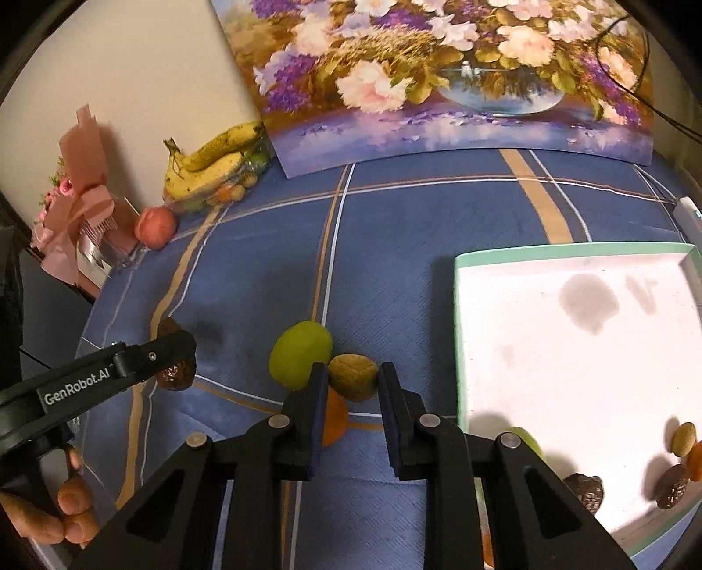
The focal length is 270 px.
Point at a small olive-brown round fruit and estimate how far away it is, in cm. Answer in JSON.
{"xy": [353, 378], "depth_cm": 12.2}
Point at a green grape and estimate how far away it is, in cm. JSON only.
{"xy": [301, 353], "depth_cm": 16.8}
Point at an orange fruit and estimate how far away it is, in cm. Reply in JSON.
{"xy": [336, 421], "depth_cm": 14.9}
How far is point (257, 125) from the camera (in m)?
0.304
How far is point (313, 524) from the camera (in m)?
0.133
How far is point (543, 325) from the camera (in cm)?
15.0
